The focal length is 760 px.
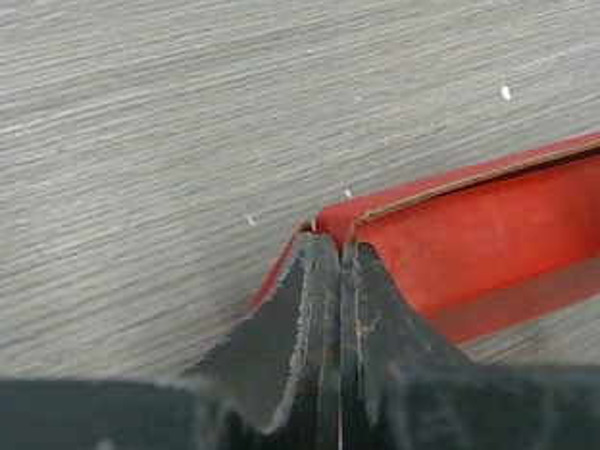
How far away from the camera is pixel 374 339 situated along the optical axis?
0.10 m

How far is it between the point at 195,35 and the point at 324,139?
0.182ft

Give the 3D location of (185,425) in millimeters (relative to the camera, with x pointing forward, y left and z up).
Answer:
(34, 5, -9)

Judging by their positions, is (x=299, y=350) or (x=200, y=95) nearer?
(x=299, y=350)

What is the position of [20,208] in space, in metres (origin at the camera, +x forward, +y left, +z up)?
(0.221, 0.079, 0.005)

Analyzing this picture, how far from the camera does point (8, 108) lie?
22.9 cm

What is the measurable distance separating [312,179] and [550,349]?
0.10 meters

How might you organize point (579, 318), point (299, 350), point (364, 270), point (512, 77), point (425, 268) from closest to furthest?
point (299, 350), point (364, 270), point (425, 268), point (579, 318), point (512, 77)

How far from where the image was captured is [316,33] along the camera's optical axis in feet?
0.87

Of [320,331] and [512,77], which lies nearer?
[320,331]

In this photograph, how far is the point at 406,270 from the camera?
0.513ft

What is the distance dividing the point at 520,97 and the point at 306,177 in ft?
0.31

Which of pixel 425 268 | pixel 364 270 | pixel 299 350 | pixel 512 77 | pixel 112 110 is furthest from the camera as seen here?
pixel 512 77

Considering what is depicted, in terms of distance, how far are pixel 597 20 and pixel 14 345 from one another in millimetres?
254

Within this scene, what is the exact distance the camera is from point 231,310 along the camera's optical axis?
0.750 feet

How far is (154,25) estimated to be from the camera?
0.25 m

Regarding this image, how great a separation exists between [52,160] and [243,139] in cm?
5.8

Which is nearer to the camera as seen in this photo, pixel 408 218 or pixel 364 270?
pixel 364 270

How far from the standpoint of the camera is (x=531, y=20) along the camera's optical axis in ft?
0.97

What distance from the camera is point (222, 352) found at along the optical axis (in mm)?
92

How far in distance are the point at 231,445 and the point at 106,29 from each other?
0.23 meters

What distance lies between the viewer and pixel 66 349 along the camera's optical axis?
0.21 m

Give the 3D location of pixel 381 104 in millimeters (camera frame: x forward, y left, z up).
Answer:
(264, -29, 43)
